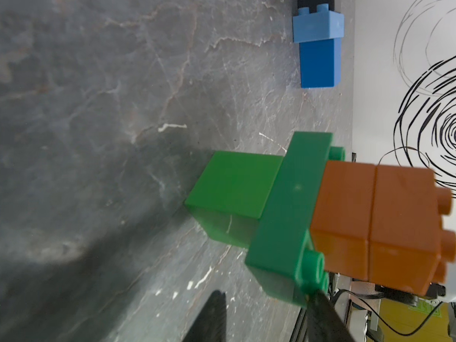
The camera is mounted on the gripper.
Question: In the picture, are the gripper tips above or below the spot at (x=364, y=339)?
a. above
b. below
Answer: a

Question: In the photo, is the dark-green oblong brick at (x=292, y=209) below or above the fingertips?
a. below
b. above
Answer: b

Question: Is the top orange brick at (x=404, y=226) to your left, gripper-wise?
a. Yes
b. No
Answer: b

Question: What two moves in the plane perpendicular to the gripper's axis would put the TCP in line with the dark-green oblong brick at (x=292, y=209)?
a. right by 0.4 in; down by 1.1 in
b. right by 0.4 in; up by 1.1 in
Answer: b

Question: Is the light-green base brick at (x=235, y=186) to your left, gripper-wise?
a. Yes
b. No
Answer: a

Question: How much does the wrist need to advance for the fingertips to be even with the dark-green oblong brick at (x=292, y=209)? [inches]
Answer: 0.5 in

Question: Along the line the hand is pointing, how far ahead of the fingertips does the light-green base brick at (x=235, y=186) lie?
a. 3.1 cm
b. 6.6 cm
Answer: a

